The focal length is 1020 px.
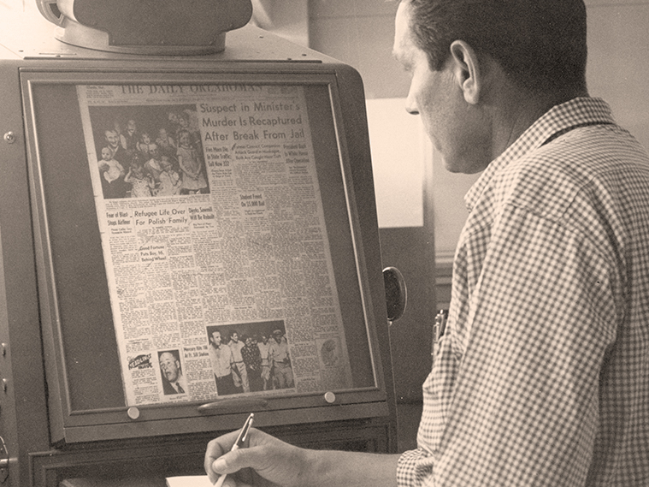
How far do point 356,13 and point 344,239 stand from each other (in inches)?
268

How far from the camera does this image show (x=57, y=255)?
49.2 inches

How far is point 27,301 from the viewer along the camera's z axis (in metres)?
1.23

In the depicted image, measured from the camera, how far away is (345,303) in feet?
4.51

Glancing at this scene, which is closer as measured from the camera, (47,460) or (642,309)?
(642,309)

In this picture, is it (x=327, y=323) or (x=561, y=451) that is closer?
(x=561, y=451)

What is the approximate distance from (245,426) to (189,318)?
0.23m

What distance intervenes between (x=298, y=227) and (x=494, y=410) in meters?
0.61

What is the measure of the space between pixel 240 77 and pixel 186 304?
0.33m

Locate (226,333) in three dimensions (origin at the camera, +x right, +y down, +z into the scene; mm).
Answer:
(-126, 115, 1307)

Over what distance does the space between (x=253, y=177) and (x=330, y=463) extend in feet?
1.42

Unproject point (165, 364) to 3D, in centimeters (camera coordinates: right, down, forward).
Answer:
(-20, 15, 127)

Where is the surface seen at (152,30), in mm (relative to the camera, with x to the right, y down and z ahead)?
(-239, -296, 1419)

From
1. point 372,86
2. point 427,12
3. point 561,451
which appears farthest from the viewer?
point 372,86

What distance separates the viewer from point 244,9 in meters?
1.48

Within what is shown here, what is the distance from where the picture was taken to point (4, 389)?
124 centimetres

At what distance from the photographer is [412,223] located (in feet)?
17.5

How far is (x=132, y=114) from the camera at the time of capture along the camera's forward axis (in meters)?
1.34

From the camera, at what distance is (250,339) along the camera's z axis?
132 cm

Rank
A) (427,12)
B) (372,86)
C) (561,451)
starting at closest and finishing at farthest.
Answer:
(561,451), (427,12), (372,86)

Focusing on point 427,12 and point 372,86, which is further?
point 372,86

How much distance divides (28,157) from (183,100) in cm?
23

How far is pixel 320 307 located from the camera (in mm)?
1364
